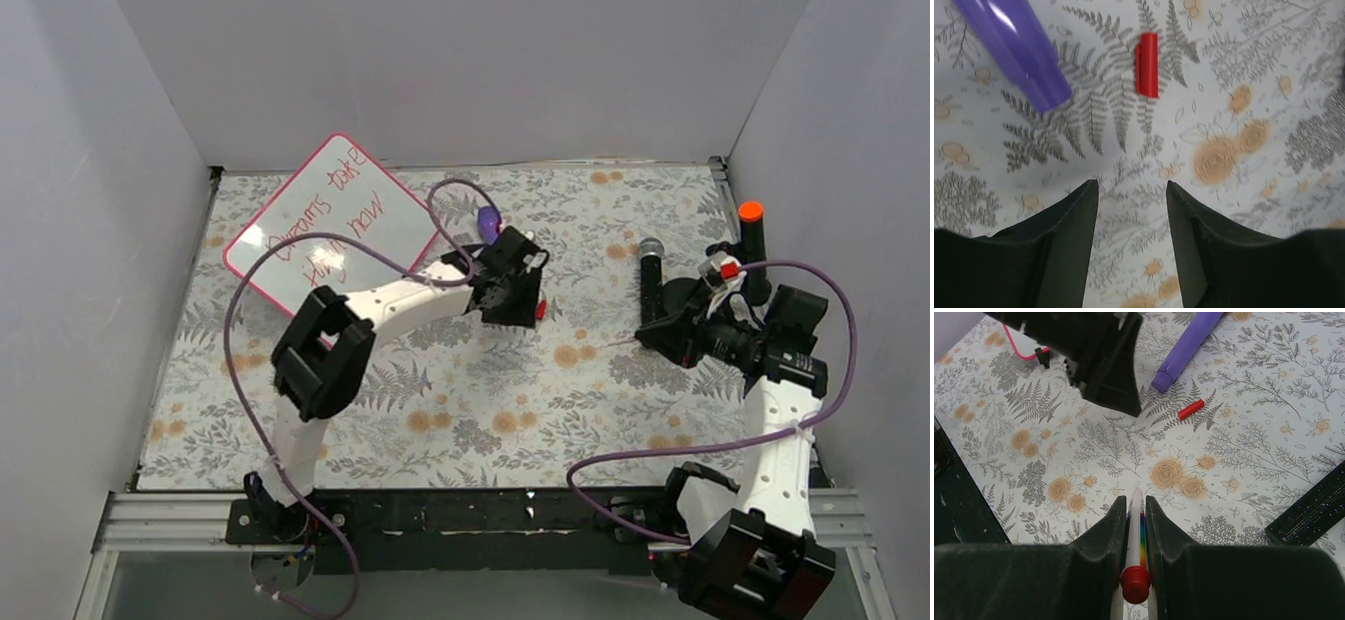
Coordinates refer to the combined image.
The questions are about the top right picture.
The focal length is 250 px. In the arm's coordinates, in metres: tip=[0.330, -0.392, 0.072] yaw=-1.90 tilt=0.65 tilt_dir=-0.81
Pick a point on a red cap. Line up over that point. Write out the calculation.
Red cap: at (1147, 56)
Spot straight below the gripper: (1112, 162)
Gap right in the image ≈ 0.021 m
Gap up in the image ≈ 0.075 m
Image right, in the arm's axes = (cos(yaw), sin(yaw)) = (cos(-1.90), sin(-1.90)) = (-0.323, -0.946)
Image up, in the arm's axes = (-sin(yaw), cos(yaw)) = (0.946, -0.323)
Move = gap right × image right + gap up × image up = 0.021 × (-0.323, -0.946) + 0.075 × (0.946, -0.323) = (0.064, -0.044) m
Goal = tip + move = (0.330, -0.392) + (0.064, -0.044) = (0.394, -0.436) m
Length of the move = √(0.064² + (-0.044)²) = 0.078 m
Already lined up (within 0.02 m)? 0.078 ≥ 0.02, so no
